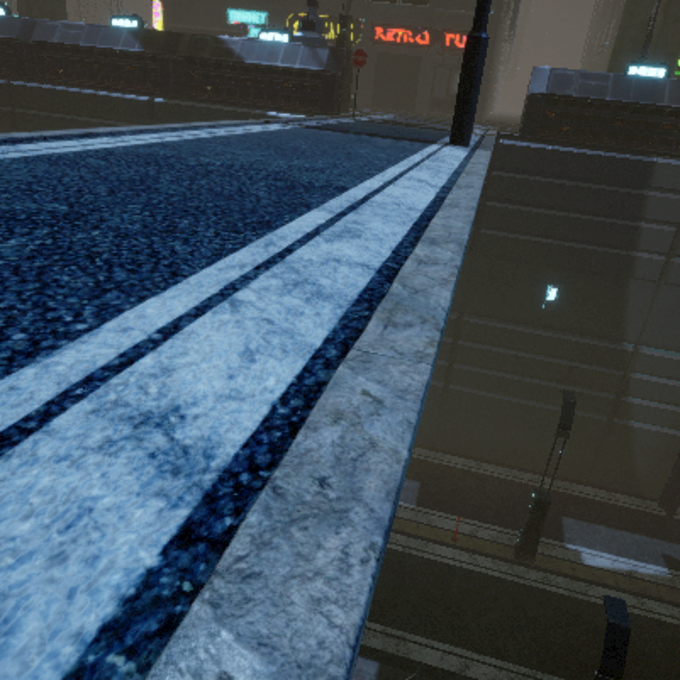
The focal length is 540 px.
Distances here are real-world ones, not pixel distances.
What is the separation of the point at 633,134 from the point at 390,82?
47.5 feet

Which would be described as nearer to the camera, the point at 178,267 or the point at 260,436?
the point at 260,436

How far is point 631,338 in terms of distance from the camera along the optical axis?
60.1 ft

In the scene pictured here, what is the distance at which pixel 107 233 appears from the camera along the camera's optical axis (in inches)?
114

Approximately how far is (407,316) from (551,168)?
16831mm

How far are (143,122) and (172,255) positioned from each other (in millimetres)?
20047

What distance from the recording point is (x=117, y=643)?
0.87 m

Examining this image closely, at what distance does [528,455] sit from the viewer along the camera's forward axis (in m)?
21.1

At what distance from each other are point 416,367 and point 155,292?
3.65 ft

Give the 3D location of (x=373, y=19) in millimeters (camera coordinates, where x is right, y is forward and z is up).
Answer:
(1667, 26765, 15566)

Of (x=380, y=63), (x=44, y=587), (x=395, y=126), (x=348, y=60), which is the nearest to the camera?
(x=44, y=587)

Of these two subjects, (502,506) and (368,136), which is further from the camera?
(502,506)

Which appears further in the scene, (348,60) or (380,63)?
(380,63)

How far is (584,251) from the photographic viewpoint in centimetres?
1749

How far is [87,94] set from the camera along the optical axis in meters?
20.1

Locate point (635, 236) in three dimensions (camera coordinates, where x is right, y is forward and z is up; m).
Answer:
(9.27, 16.93, 3.23)

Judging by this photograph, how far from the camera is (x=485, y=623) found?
1479 centimetres

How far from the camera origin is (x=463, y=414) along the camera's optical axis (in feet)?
69.3

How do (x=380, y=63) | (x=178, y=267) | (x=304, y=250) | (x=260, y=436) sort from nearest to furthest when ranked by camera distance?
1. (x=260, y=436)
2. (x=178, y=267)
3. (x=304, y=250)
4. (x=380, y=63)

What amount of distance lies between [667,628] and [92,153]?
1828 cm

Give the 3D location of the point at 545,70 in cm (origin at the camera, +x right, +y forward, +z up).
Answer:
(638, 1692, 835)

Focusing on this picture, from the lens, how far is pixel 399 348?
6.12 feet

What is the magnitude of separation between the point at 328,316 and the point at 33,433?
1.18 m
